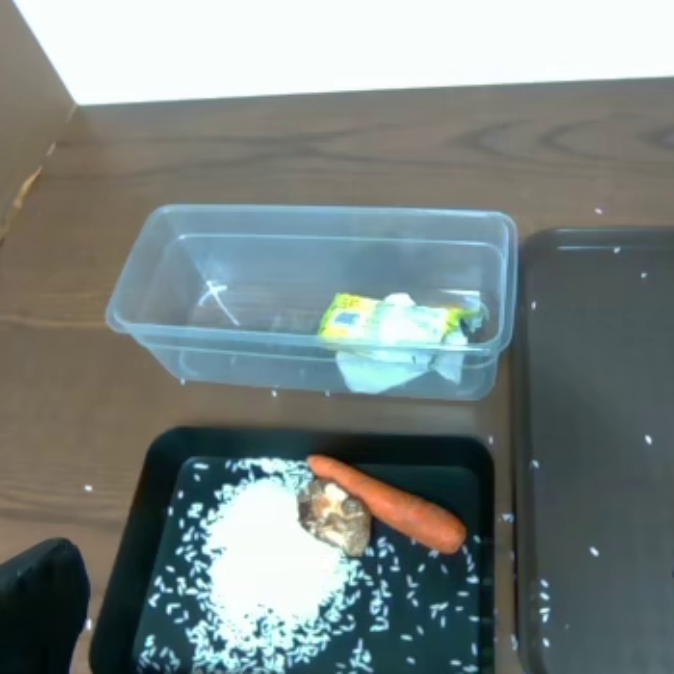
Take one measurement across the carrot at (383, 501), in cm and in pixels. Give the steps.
Physical span ≈ 13.0 cm
Endpoints: (311, 465), (462, 541)
Span in the image = √((462 − 311)² + (541 − 465)²) = 169 px
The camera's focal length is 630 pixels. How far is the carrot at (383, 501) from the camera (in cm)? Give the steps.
Distance from the camera = focal length × physical span / span in the image = 630 × 13.0 / 169 = 48.5 cm
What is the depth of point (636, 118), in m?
0.679
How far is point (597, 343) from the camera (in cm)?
53.5
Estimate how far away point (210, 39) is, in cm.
73.3
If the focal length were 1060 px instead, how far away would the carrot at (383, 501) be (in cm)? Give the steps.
Distance from the camera = focal length × physical span / span in the image = 1060 × 13.0 / 169 = 81.5 cm
